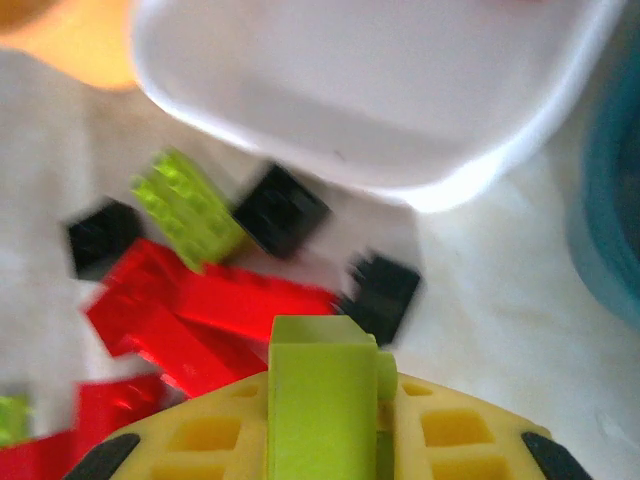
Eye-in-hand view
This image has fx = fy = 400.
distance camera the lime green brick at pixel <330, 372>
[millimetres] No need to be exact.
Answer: 63 mm
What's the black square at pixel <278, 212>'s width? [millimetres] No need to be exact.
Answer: 32 mm
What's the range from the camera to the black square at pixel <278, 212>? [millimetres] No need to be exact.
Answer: 168 mm
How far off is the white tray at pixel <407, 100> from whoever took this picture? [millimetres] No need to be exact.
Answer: 181 mm
